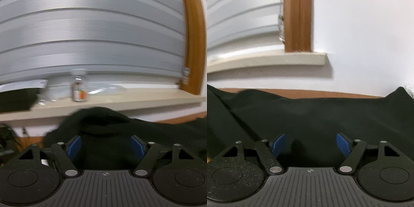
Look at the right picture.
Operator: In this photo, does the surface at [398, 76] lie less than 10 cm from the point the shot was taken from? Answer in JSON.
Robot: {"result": false}
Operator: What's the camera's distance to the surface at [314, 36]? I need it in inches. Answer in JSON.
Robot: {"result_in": 9.3}
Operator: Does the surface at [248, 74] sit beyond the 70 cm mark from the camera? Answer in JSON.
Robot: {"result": false}
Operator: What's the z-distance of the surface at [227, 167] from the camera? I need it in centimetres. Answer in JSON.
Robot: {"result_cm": 4.8}
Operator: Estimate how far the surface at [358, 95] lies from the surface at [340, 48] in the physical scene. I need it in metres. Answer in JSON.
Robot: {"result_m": 0.128}
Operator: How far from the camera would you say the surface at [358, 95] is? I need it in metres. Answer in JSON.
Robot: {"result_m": 0.288}
